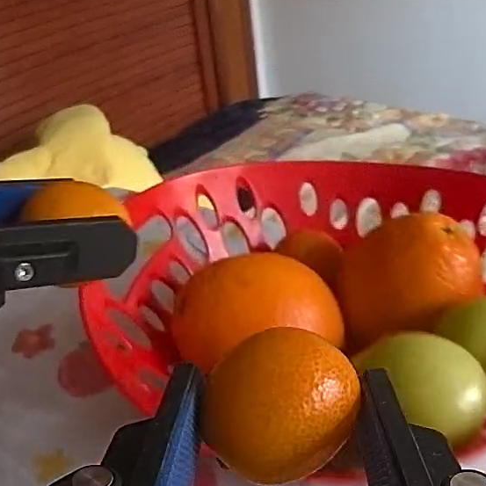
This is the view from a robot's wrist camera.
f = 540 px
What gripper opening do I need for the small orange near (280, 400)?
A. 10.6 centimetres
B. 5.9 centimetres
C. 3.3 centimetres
C

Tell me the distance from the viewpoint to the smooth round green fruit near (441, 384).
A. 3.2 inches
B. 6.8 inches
B

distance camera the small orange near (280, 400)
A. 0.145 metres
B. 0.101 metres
B

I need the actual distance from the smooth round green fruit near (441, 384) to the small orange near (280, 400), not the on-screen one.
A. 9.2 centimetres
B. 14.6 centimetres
A

